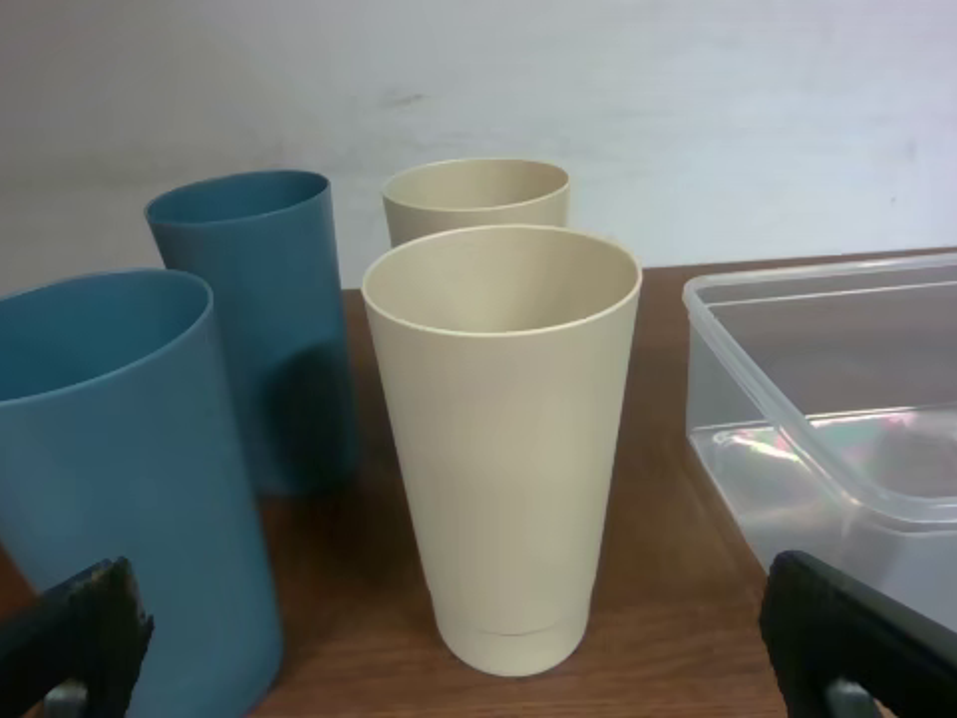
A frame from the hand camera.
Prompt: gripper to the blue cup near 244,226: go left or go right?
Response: Left, I think.

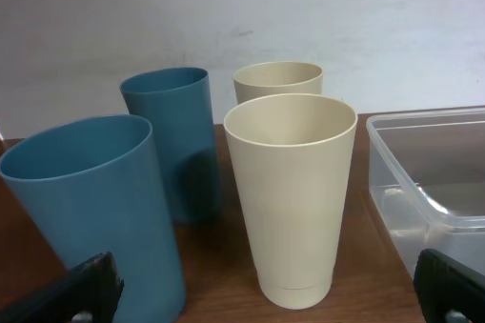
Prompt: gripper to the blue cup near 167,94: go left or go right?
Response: Left, I think.

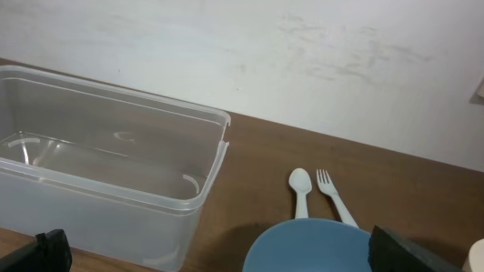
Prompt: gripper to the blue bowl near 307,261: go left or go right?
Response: Right, I think.

